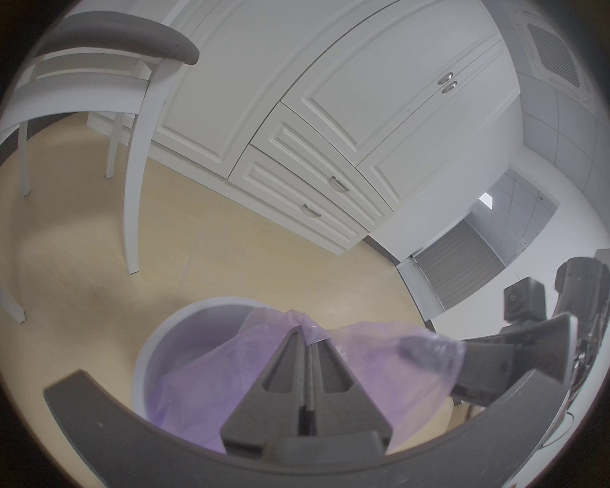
Operator: Out of the point at (328, 268) and the point at (423, 203), which is closer in?
Robot: point at (328, 268)
Operator: camera-to-point at (346, 211) minus camera-to-point at (175, 208), in metres? Digits only.
Robot: 0.346
Operator: What distance separates the point at (287, 286) from the camera, in metres? Digits only.
Robot: 0.601
Operator: Find the distance between the point at (171, 169) and the camera. [metres] Digits only.
Robot: 0.532
